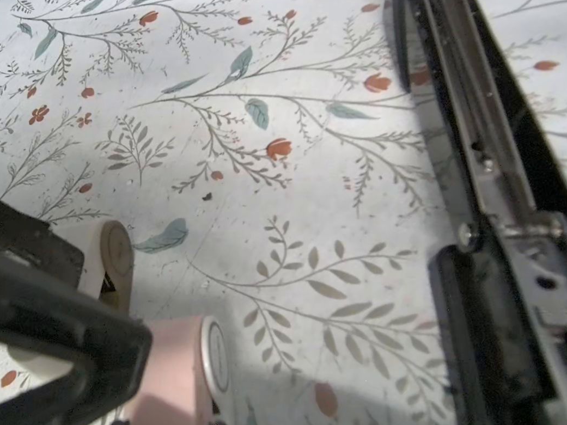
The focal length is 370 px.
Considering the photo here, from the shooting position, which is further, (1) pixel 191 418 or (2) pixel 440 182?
(2) pixel 440 182

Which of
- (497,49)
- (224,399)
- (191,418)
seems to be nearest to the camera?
(191,418)

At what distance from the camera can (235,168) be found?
0.18m

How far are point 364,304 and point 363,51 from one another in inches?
4.97

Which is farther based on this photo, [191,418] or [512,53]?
[512,53]

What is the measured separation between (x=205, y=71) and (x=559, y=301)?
0.605ft

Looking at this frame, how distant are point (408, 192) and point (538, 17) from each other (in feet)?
0.33

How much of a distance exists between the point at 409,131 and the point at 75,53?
0.781 feet

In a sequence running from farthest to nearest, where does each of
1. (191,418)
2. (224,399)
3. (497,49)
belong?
(497,49), (224,399), (191,418)

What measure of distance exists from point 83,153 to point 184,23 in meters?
0.11

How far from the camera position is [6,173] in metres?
0.20

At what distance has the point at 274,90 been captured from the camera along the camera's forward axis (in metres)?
0.20

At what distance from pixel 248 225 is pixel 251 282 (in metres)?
0.03

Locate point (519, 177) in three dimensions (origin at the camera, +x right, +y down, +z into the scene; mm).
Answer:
(62, -9, 129)

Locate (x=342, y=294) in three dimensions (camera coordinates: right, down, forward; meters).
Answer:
(0.019, 0.028, 0.142)

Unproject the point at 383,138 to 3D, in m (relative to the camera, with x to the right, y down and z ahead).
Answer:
(0.038, -0.029, 0.177)

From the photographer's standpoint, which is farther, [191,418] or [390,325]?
[390,325]

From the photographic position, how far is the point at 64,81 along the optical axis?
0.24 metres

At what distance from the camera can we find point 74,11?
11.54 inches

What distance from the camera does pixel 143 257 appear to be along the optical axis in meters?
0.16

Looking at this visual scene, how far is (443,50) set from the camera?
0.522 ft

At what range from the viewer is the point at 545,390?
0.325ft

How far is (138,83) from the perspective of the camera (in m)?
0.22
